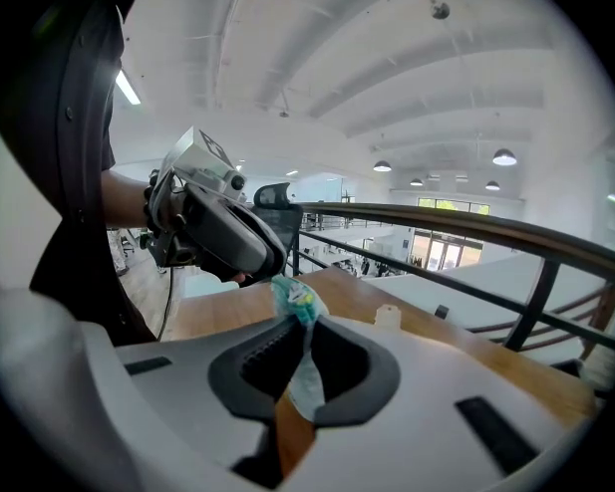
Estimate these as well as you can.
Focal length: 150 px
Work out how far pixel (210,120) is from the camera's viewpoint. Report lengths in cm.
257.7 centimeters or so.
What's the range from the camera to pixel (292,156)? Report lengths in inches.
Approximately 160.5 inches.
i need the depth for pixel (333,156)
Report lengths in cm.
The camera is 461.1 centimeters from pixel (333,156).
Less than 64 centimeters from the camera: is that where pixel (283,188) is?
no
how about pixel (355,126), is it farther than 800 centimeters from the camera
no
